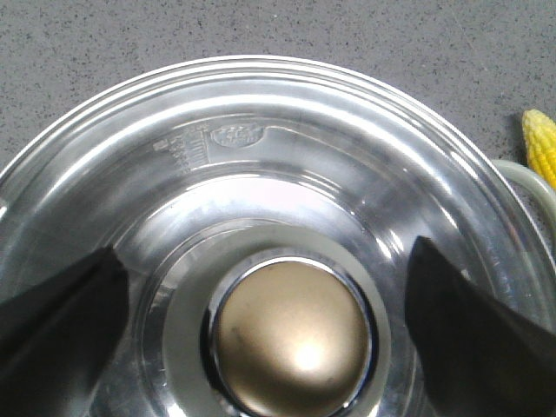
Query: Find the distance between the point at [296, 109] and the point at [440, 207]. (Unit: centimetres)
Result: 8.4 centimetres
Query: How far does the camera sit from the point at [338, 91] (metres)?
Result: 0.201 metres
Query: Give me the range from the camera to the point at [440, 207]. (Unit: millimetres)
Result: 205 millimetres
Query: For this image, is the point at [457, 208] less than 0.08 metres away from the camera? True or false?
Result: False
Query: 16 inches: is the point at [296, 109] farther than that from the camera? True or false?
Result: False
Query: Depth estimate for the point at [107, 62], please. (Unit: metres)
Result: 0.353 metres
